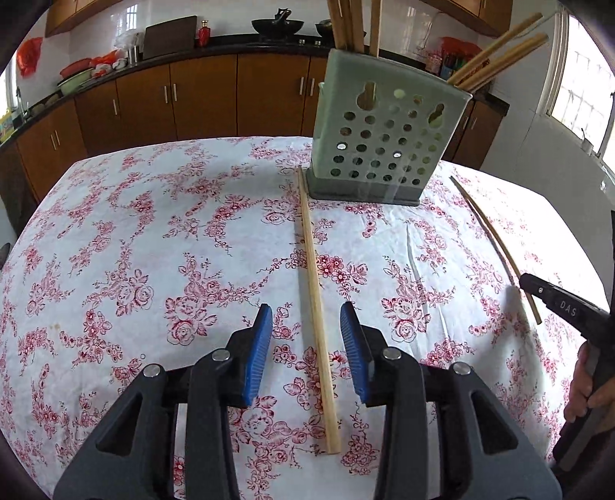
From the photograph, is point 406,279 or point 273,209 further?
point 273,209

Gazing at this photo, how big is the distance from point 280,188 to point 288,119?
118.4 cm

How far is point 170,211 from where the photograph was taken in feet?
0.638

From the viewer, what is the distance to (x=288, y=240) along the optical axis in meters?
0.188

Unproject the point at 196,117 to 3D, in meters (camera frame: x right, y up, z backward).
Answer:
(-0.624, 0.747, -1.086)

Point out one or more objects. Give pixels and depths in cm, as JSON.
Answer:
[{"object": "pale green perforated utensil holder", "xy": [388, 150], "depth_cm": 19.2}, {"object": "table", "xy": [115, 250], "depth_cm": 15.6}, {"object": "chopstick", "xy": [315, 292], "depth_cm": 15.7}]

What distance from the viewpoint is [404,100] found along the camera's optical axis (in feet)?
0.495

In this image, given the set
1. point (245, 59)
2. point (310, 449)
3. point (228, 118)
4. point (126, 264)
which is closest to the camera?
point (310, 449)

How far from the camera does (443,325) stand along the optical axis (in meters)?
0.151

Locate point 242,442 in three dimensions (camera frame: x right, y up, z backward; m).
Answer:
(-0.034, -0.102, -0.091)

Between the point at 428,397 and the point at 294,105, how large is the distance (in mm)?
1372

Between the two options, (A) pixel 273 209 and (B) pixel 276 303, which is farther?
(A) pixel 273 209

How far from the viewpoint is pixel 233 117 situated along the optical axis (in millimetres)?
1136

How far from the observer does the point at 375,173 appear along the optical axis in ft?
0.699

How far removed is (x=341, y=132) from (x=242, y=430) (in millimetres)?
220

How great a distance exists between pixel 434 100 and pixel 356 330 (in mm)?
189

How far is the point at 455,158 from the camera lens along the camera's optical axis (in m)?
1.470

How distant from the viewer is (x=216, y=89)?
983mm
